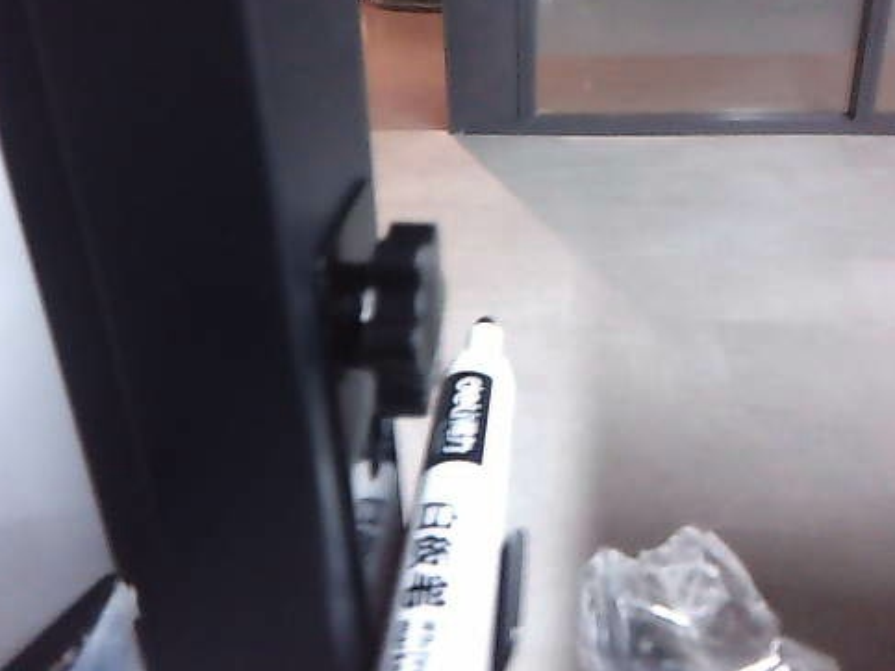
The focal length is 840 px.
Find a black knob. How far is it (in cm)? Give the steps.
Location: (388, 297)
Opposite edges: (388, 232), (388, 416)
Span in the image = 416 - 232 = 184 px
Physical span ≈ 2.2 cm
Distance = focal length × physical span / span in the image = 840 × 2.2 / 184 = 10.0 cm
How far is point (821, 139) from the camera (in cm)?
250.6
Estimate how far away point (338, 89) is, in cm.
9.9
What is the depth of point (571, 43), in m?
2.443
